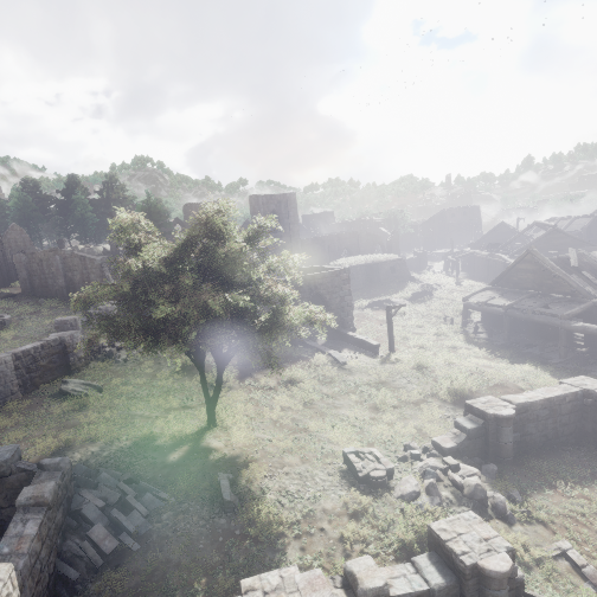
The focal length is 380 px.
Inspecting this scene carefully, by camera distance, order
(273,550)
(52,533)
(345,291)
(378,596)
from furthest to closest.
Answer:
1. (345,291)
2. (273,550)
3. (52,533)
4. (378,596)

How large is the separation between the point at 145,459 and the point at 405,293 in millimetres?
34186

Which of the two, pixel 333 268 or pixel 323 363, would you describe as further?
pixel 333 268

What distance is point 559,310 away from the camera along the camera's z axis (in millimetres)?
24935

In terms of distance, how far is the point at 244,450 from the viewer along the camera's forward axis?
14.9 m

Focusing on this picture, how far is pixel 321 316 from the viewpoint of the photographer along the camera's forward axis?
15.0 metres

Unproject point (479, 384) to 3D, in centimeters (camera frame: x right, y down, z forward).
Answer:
(915, 441, 2011)

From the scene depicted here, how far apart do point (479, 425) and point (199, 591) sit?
36.2 ft

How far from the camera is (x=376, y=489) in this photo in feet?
42.8

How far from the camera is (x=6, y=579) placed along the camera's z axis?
6280 mm

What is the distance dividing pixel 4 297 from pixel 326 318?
132 feet

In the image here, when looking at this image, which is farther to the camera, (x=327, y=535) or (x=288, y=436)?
(x=288, y=436)

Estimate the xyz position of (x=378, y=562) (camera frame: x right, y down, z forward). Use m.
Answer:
(2.10, 7.07, 10.31)

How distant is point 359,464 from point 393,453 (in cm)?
234

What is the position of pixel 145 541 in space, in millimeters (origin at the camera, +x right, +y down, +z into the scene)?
(-4448, 7035, 10605)

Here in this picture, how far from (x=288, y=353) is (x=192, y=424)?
9112 millimetres

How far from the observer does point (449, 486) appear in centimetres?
1300

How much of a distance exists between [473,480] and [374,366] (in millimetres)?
10153

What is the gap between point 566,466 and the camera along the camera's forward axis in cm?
1444

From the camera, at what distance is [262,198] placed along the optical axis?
47.3m

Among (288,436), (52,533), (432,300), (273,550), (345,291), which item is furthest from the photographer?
(432,300)

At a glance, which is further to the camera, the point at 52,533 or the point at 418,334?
the point at 418,334

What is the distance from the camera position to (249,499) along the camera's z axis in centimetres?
1232
